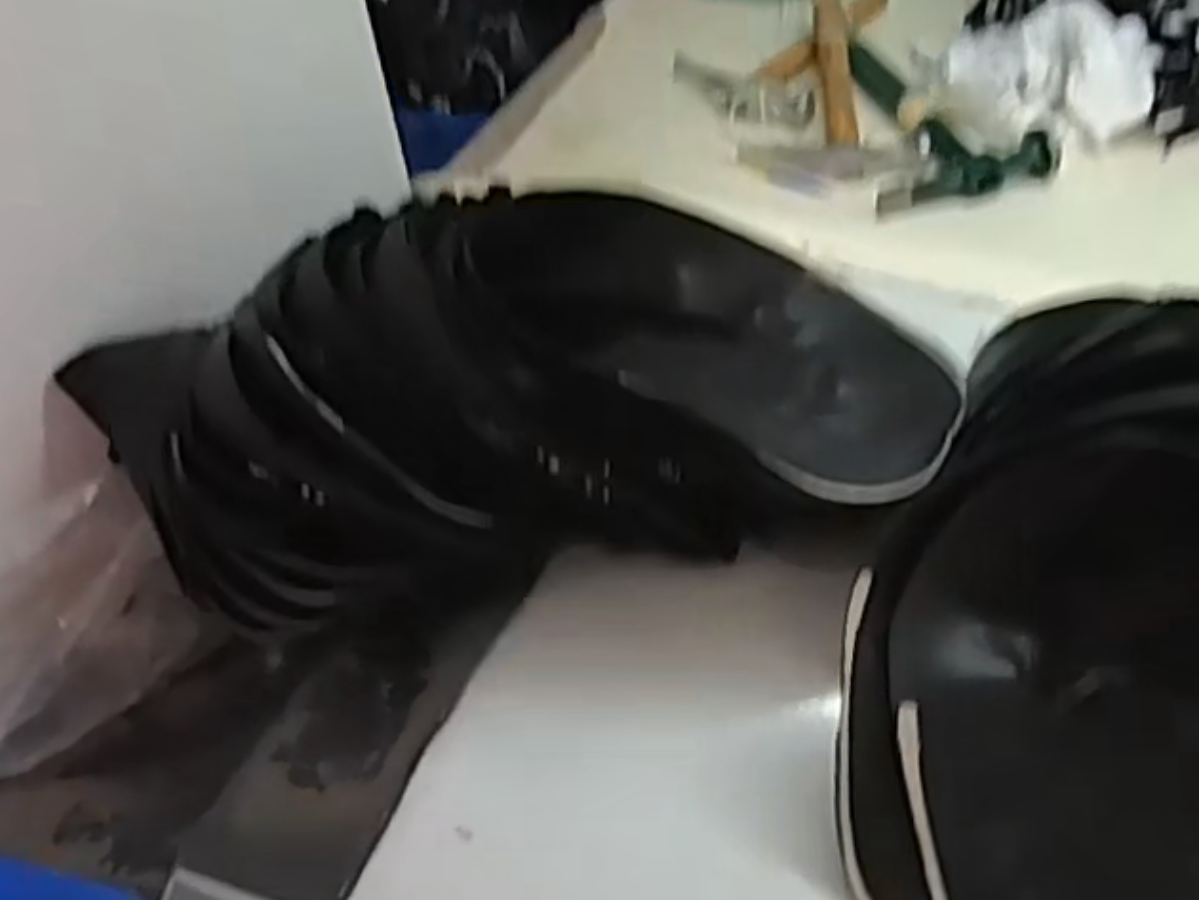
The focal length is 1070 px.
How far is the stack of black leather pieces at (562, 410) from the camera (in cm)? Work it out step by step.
Opposite edges: (111, 460), (908, 332)
Real span: about 38.4 cm
Span in the image = sqrt((908 - 111)^2 + (460 - 332)^2) = 807 px
Distance from the camera = focal length * real span / span in the image = 1070 * 38.4 / 807 = 50.9 cm
